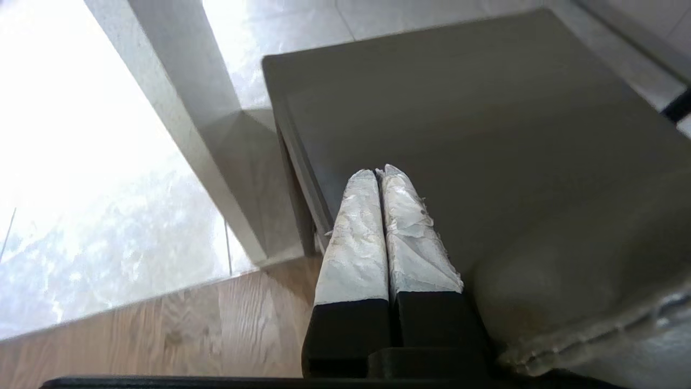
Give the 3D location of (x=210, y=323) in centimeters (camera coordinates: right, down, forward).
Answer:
(-33.1, 30.1, 84.7)

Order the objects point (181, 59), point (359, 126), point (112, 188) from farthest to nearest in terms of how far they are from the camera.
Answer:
point (112, 188)
point (181, 59)
point (359, 126)

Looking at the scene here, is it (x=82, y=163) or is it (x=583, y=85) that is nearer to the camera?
(x=583, y=85)

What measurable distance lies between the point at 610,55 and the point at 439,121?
1.47 meters

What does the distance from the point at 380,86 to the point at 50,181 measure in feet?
4.00

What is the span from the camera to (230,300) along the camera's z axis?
876 millimetres

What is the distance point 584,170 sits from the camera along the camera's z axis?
1.049 ft

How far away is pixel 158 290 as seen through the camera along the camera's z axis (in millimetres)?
894

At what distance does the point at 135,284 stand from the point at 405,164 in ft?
2.87

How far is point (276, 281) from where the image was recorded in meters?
0.90

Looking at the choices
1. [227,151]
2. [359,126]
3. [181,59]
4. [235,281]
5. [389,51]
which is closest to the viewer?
[359,126]

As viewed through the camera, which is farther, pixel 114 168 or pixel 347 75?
pixel 114 168

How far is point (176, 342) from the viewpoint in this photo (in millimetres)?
825

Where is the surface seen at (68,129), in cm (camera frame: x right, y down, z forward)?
(-99.5, -25.0, 124.0)

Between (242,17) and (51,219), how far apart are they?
3.788ft

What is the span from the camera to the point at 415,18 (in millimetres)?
1573

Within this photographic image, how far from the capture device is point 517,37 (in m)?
0.43

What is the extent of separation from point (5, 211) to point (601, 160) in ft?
4.79

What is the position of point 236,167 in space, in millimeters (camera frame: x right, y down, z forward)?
(-257, -75, 814)

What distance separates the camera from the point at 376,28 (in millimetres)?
1540

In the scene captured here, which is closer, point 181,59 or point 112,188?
point 181,59

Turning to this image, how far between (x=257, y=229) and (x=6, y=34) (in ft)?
5.76

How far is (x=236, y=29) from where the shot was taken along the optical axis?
5.152ft
